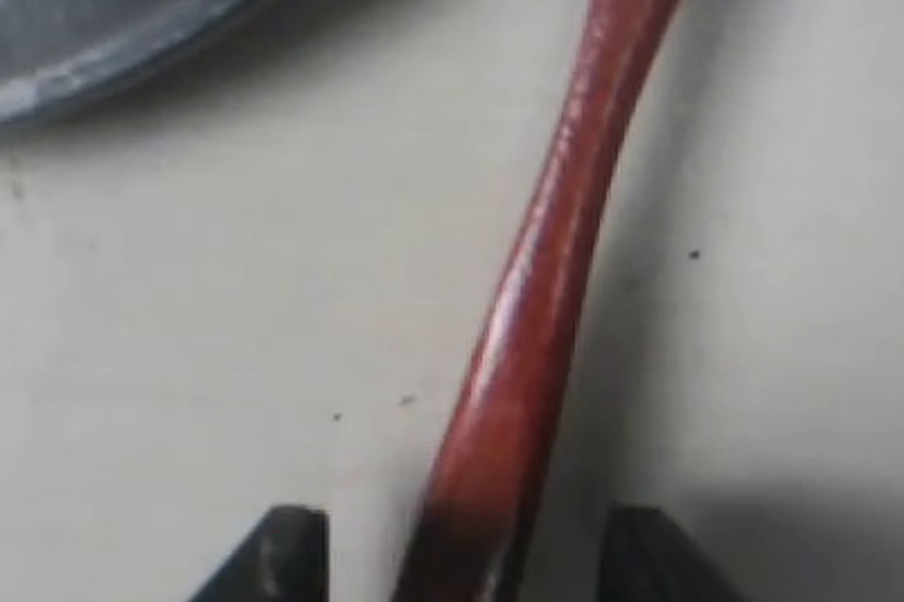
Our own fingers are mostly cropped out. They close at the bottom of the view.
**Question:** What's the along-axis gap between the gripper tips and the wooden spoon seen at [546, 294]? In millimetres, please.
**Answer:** 9 mm.

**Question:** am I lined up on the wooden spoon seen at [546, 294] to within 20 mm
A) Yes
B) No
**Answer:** B

